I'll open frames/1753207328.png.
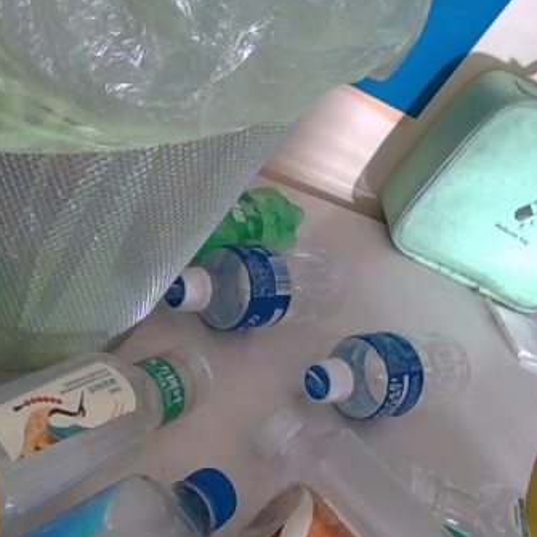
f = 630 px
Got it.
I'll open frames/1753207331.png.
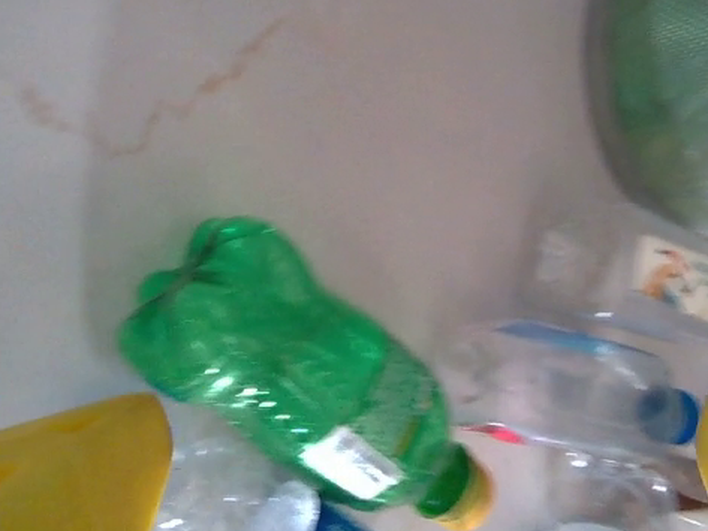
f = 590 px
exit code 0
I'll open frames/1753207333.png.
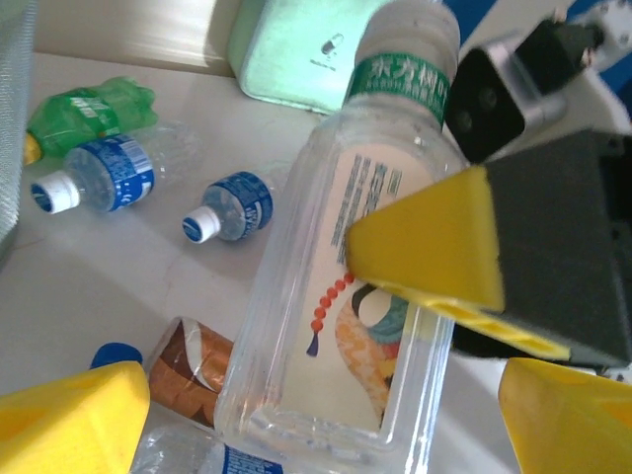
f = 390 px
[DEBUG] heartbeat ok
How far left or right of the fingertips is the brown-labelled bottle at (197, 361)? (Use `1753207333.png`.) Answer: 0.081 m left
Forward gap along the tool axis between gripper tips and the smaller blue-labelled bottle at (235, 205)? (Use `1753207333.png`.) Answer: 0.284 m
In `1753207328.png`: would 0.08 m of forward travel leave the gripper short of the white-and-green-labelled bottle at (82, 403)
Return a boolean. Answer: true
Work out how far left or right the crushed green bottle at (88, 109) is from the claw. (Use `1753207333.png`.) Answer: 0.219 m left
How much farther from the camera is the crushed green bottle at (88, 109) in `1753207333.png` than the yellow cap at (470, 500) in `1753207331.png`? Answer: 0.128 m
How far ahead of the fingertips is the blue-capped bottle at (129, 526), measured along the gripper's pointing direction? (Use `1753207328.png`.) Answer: 0.125 m
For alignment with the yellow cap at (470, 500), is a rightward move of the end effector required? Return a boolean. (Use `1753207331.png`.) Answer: true
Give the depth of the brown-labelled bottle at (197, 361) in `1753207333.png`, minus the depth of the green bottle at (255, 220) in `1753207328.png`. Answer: -0.261 m
